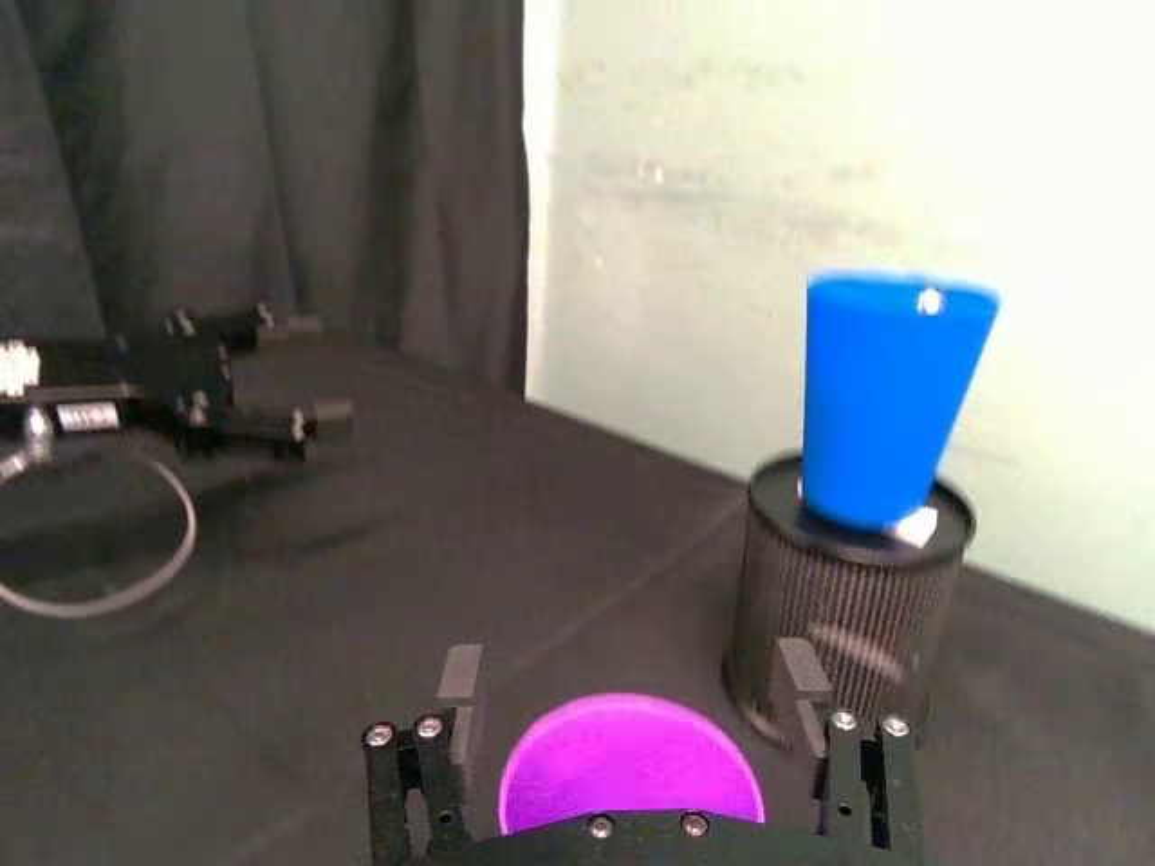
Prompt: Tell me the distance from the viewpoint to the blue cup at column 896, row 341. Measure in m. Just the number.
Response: 0.222

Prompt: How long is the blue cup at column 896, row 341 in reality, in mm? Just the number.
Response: 95

